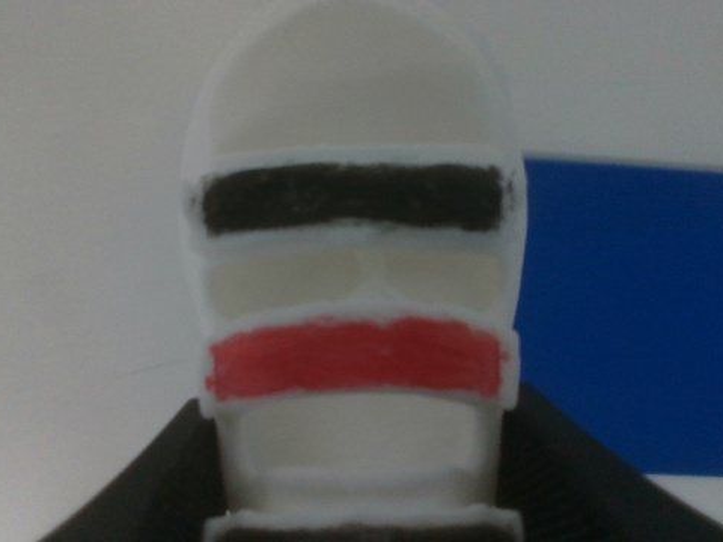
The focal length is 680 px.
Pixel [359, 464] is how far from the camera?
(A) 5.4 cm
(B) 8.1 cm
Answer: (B) 8.1 cm
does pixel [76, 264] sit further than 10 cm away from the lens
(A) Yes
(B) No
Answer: (A) Yes
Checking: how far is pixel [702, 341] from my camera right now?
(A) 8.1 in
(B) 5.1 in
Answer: (A) 8.1 in
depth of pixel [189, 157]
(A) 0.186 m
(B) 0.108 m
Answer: (A) 0.186 m
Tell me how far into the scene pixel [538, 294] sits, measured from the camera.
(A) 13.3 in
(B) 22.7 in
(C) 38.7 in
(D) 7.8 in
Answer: (D) 7.8 in
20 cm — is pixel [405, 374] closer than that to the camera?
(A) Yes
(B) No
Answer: (A) Yes
